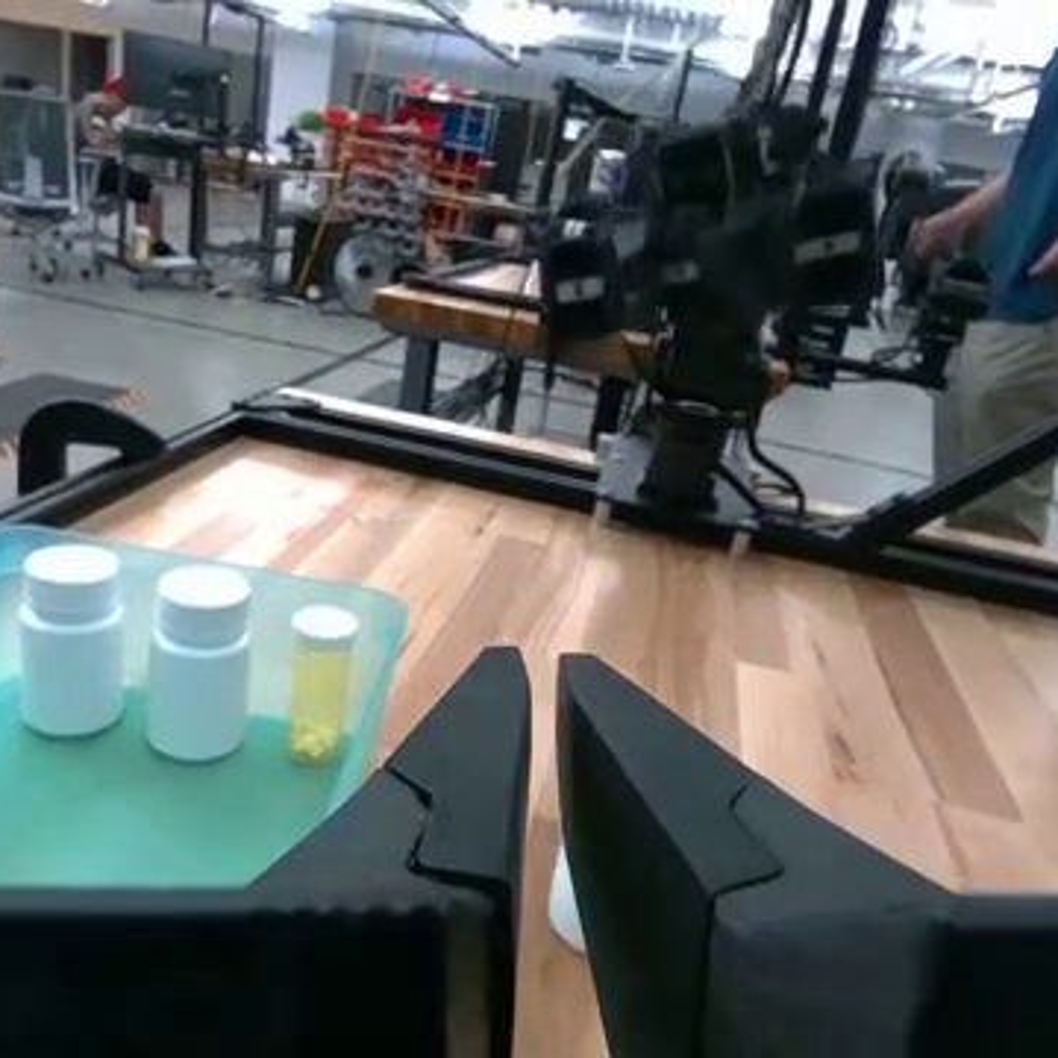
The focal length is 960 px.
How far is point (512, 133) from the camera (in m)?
4.661
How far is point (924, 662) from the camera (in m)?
0.595
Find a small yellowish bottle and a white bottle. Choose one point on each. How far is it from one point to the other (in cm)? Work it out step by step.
Small yellowish bottle: pixel (321, 621), depth ≈ 38.6 cm
White bottle: pixel (74, 586), depth ≈ 36.9 cm
Offset in the image plane ≈ 9.5 cm
Depth offset = 38.6 - 36.9 = 1.7 cm
Straight-line distance = sqrt(offset in the image plane^2 + depth offset^2) = sqrt(9.5^2 + 1.7^2) = 9.7 cm
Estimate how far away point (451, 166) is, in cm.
480.4
